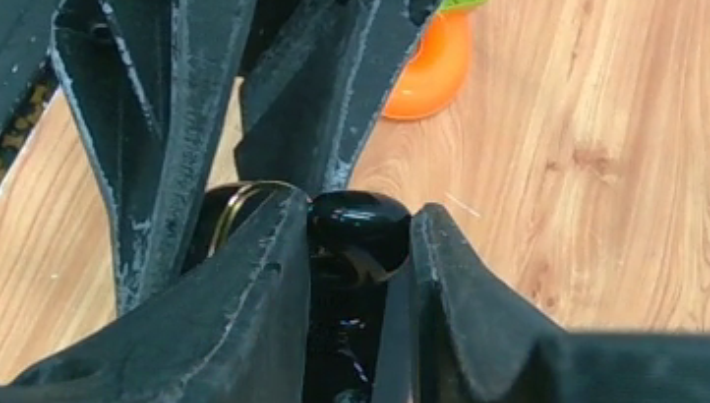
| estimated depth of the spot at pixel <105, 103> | 19 cm. |
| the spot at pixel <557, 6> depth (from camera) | 51 cm. |
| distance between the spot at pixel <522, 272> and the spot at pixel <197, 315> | 39 cm. |
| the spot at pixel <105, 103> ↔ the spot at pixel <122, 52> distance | 2 cm. |
